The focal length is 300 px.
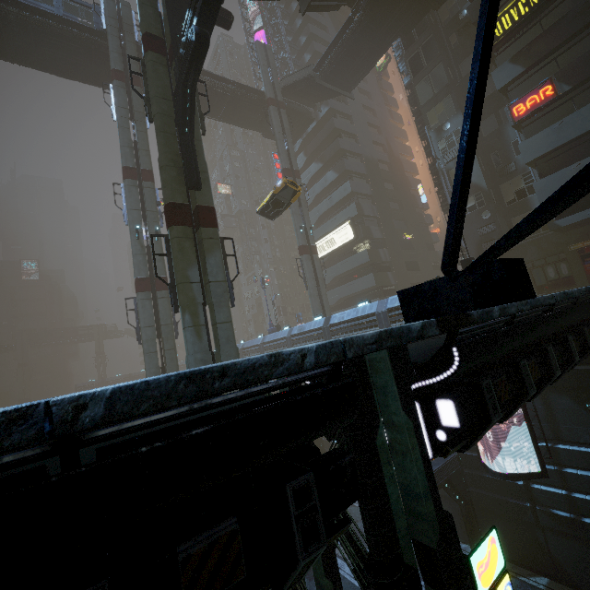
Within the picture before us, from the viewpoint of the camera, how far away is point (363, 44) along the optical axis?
90.8 ft

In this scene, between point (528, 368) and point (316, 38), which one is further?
point (316, 38)

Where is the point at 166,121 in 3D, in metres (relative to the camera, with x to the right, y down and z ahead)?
(-5.96, -8.05, 13.66)

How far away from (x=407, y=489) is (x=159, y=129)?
15.8m

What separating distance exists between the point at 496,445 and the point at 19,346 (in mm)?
101803

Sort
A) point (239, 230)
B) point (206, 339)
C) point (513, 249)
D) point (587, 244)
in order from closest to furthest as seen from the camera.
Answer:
point (206, 339)
point (587, 244)
point (513, 249)
point (239, 230)

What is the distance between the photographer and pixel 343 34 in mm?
27094

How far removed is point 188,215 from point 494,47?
25.4 metres

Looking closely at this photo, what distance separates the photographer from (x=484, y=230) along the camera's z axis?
78.0 feet

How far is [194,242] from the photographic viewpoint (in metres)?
12.8

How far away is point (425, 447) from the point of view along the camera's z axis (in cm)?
375

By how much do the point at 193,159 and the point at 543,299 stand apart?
13519mm

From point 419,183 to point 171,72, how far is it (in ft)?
128

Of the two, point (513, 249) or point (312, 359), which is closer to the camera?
point (312, 359)

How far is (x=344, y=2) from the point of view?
24.0 meters

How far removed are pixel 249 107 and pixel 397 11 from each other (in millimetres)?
17758

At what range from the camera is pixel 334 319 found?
24266 millimetres

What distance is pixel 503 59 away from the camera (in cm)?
2130

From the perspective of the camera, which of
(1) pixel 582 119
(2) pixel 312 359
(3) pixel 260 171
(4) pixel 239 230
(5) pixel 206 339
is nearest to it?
(2) pixel 312 359

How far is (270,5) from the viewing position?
43531mm

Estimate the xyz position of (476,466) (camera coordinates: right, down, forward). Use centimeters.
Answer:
(931, 879, 1516)

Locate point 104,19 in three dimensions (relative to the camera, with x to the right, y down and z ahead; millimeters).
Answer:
(-16324, -23597, 25297)

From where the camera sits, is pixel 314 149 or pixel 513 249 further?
pixel 314 149
